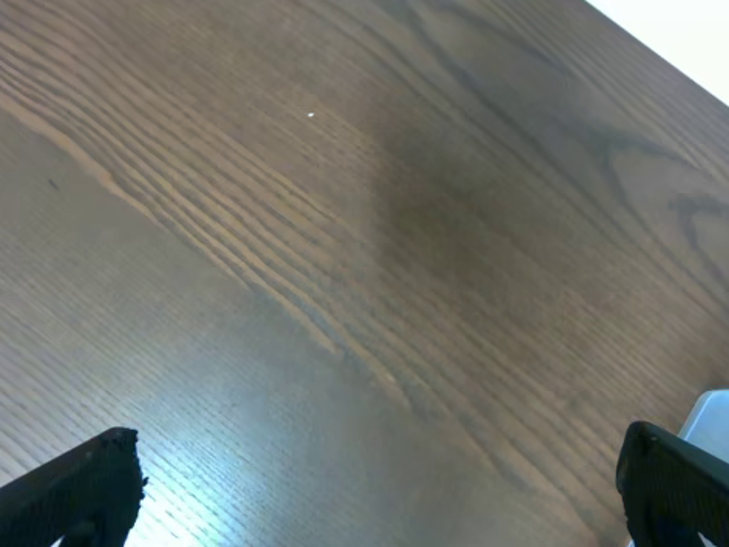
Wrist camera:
> How much distance separates the camera from pixel (x=271, y=57)?
A. 37.7 centimeters B. 22.6 centimeters
A.
> How far is pixel (x=360, y=499) away from pixel (x=271, y=57)?
A. 18.1 centimeters B. 32.5 centimeters C. 104.0 centimeters D. 58.1 centimeters
B.
> Does pixel (x=598, y=421) lie beyond 58 centimeters of the camera?
A. Yes B. No
B.
> Tell me the distance between pixel (x=283, y=79) and pixel (x=598, y=421).
A. 34.6 centimeters B. 21.6 centimeters C. 55.6 centimeters
A.
> How far does the camera sit from pixel (x=88, y=48)?
A. 35.9 centimeters B. 68.1 centimeters
A.
